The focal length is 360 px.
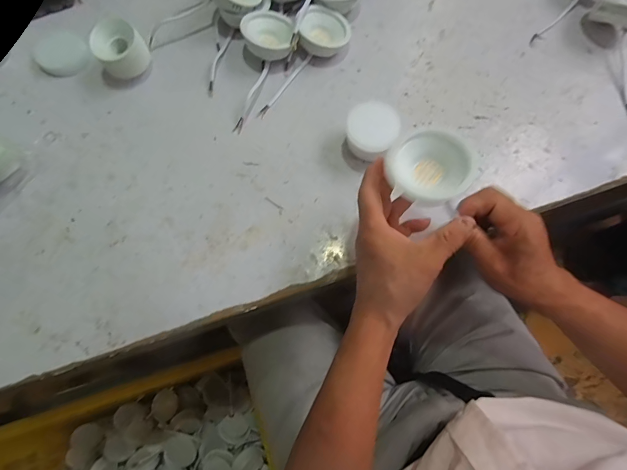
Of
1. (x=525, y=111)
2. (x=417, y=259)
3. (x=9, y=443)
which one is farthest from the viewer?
(x=9, y=443)

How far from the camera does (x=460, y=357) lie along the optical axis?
480mm

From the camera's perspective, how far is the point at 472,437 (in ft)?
0.930

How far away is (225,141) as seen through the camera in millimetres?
442

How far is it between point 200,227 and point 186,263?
1.72 inches

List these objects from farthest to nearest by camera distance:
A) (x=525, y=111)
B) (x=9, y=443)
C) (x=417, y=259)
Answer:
1. (x=9, y=443)
2. (x=525, y=111)
3. (x=417, y=259)

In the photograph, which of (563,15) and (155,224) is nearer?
(155,224)

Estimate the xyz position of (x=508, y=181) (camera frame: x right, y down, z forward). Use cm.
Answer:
(22.9, -6.3, 42.4)

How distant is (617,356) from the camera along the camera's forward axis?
1.071 ft

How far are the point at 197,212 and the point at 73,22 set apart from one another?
33.2 centimetres

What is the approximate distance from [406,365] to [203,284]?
32.8 cm

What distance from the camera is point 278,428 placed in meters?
0.410

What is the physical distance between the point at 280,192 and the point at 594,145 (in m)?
0.384

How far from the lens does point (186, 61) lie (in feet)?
1.561

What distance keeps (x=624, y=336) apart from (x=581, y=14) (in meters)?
0.439

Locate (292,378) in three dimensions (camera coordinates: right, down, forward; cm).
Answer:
(-2.6, 17.5, 44.1)

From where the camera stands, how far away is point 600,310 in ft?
1.075

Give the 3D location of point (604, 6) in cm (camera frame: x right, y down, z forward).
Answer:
(36.3, -28.5, 45.0)

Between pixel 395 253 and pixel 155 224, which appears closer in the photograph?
pixel 395 253

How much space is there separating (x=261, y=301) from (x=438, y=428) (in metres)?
0.221

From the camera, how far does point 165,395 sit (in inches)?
35.14

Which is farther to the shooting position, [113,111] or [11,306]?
[113,111]

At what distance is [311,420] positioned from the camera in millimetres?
276
